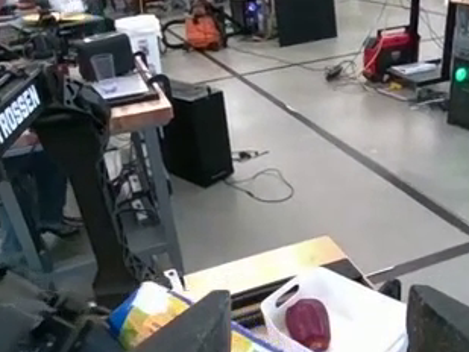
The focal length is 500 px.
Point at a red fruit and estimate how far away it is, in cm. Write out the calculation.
Pixel: (305, 317)
Edge pixels: (287, 325), (328, 325)
Apparent size = 328 - 287 = 41 px
Real size: about 6.0 cm
Depth = focal length * real size / apparent size = 500 * 6.0 / 41 = 73.2 cm
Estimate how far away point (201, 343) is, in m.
0.078
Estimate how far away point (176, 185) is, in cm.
320.8
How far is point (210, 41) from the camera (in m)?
6.165
